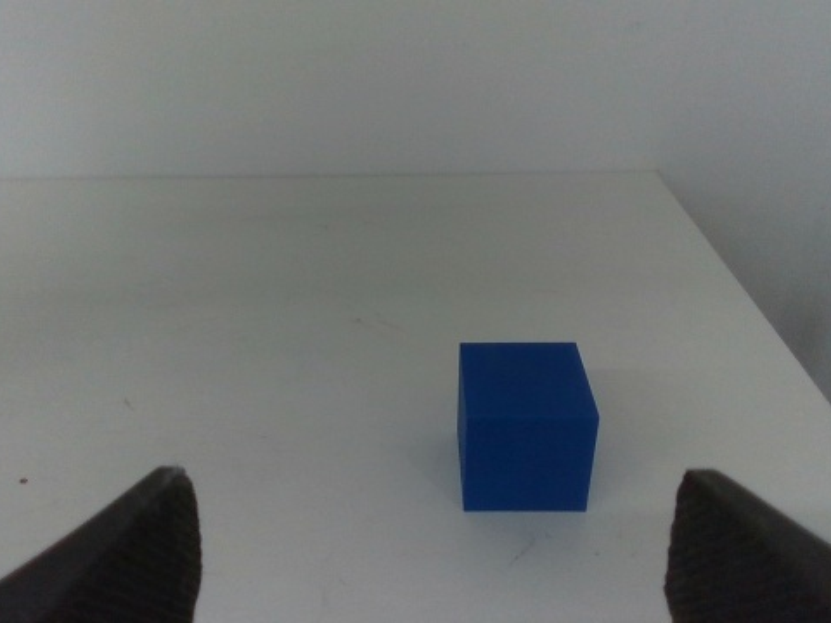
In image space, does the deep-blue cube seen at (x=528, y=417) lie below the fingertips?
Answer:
No
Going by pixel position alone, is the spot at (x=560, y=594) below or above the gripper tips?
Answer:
Below
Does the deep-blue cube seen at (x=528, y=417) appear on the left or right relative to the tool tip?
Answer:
Right
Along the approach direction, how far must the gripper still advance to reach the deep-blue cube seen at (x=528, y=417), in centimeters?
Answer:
Around 16.4 centimeters
